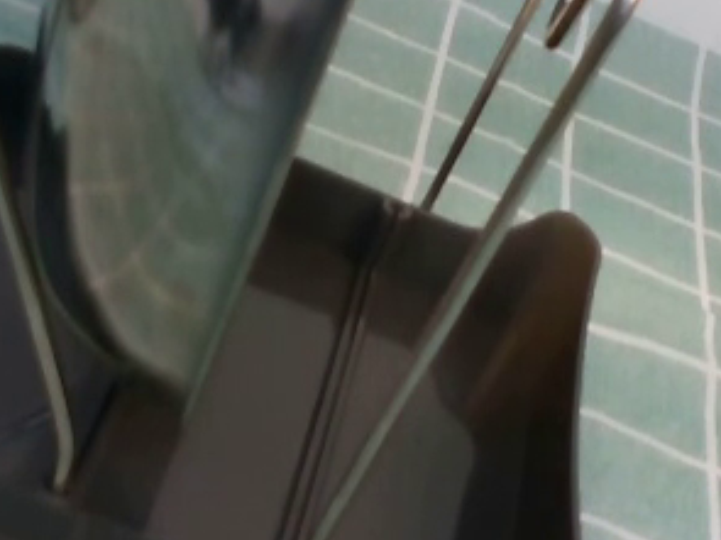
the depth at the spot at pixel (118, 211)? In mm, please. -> 216 millimetres.
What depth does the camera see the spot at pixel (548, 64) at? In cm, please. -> 52.4 centimetres.
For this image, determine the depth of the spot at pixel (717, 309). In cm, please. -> Its depth is about 44.9 centimetres.
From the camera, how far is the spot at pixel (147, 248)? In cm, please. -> Depth: 21.8 centimetres.
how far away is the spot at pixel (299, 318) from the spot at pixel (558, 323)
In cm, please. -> approx 6.5 centimetres
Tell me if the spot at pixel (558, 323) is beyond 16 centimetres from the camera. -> Yes.
